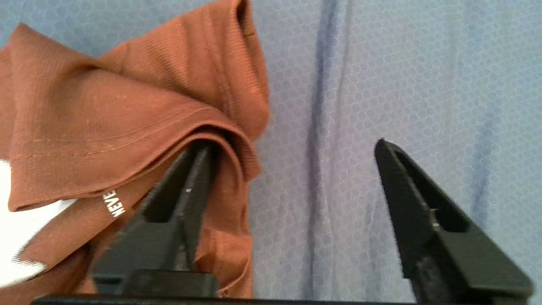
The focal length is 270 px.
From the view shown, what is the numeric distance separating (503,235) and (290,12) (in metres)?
0.24

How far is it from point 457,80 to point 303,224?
0.19 metres

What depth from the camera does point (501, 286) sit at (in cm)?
6.4

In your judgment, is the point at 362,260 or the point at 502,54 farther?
the point at 502,54

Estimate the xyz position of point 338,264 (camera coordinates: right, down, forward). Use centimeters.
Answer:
(4.6, 7.7, 18.6)

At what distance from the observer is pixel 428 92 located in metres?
0.23

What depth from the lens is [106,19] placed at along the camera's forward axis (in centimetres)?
19.5

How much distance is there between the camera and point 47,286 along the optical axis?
0.13 metres

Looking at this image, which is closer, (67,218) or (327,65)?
(67,218)

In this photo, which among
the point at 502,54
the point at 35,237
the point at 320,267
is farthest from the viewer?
the point at 502,54

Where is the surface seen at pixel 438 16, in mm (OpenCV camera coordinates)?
(153, -127, 248)

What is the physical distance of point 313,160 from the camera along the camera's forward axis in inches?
7.81

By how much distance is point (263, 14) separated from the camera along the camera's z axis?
0.22m

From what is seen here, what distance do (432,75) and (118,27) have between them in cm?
25.4

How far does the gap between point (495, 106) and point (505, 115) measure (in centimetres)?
1.2

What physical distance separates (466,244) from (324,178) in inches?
4.87

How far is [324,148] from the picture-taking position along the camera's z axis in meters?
0.20

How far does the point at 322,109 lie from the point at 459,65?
0.14 m

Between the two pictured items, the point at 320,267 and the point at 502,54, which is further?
the point at 502,54

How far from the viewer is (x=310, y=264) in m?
0.18

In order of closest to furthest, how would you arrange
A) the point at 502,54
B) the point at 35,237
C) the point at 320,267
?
1. the point at 35,237
2. the point at 320,267
3. the point at 502,54

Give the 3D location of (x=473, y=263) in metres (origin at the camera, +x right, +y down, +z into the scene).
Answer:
(0.052, 0.029, 0.070)

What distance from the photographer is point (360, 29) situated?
0.23 m
